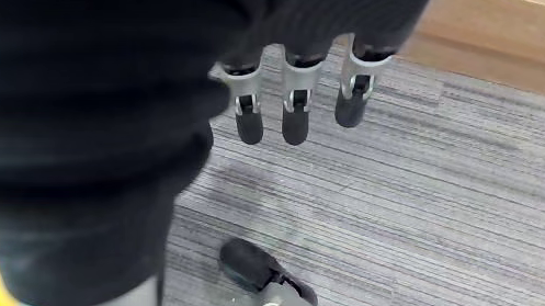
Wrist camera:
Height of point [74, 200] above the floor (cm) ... 59
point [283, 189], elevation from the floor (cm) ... 0
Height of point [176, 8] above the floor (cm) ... 60
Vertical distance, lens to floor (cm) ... 64
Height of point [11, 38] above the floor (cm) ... 60
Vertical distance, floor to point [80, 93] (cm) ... 60
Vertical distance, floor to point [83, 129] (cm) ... 59
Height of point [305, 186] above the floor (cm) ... 0
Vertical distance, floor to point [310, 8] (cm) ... 57
